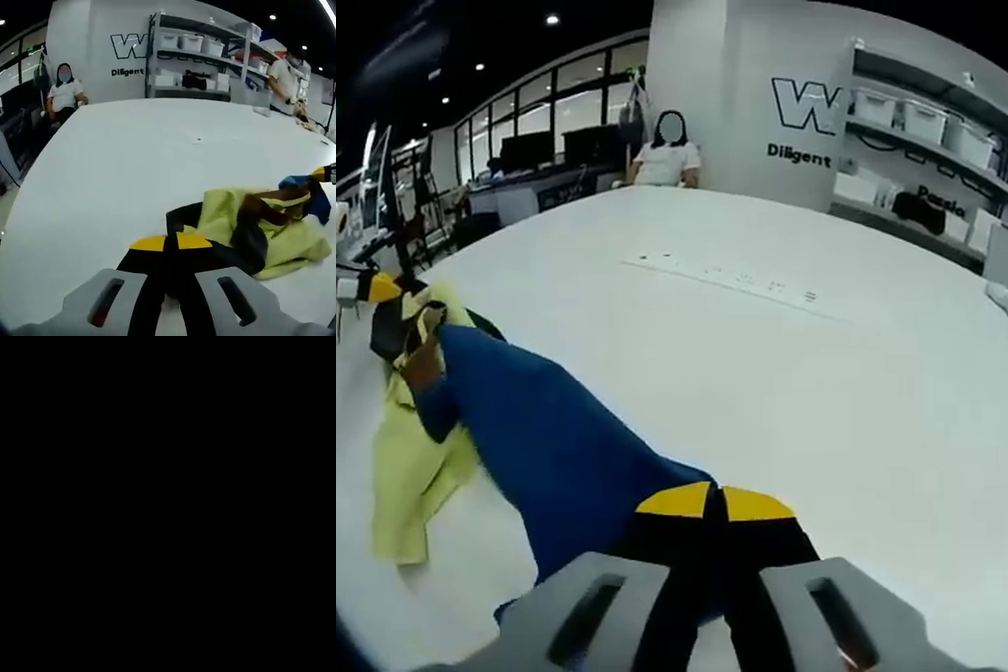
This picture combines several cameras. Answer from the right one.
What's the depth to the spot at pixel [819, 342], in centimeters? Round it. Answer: 26 centimeters.
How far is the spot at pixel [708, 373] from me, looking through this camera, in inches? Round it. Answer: 9 inches.
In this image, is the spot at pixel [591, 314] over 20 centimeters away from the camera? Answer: Yes.
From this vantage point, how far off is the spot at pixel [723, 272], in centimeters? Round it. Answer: 37 centimeters.
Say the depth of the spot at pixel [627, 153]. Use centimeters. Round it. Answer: 211 centimeters.
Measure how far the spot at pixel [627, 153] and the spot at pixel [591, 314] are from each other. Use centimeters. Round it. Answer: 237 centimeters.
